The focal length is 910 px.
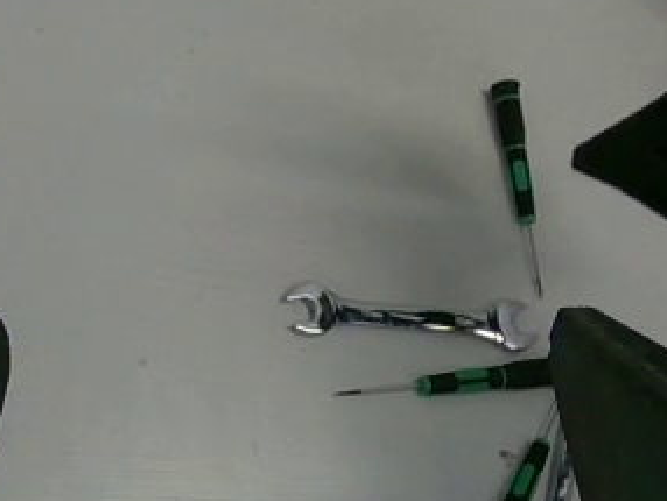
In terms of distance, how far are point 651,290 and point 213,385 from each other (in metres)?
0.300

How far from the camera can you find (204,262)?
46.2 centimetres

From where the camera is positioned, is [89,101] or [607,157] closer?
[607,157]

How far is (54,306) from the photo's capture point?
0.421m

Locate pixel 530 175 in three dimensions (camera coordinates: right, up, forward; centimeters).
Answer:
(12.4, 4.7, 57.7)

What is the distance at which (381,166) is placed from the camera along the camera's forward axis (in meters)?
0.532

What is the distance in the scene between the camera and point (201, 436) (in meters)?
0.428

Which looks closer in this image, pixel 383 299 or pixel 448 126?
pixel 383 299

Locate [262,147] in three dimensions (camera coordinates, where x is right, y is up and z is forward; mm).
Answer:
(-39, 57, 501)

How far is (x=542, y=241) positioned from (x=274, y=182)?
0.175m

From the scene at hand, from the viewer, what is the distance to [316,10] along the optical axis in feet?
1.822

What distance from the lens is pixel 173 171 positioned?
47.4 centimetres

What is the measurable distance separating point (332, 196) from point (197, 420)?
150 mm

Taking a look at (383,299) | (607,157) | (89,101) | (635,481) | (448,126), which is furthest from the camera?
(448,126)

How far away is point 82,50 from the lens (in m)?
0.477

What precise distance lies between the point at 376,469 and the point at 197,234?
0.489 ft

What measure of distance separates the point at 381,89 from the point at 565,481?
0.817 feet

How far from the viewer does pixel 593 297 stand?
56.2cm

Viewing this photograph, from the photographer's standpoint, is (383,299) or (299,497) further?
(383,299)

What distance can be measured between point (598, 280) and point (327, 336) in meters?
0.193

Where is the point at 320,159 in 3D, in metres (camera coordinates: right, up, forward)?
(-0.007, 0.052, 0.515)

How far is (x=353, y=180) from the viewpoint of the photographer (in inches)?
20.44

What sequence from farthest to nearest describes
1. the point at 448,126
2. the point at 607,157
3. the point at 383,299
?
the point at 448,126 > the point at 383,299 > the point at 607,157
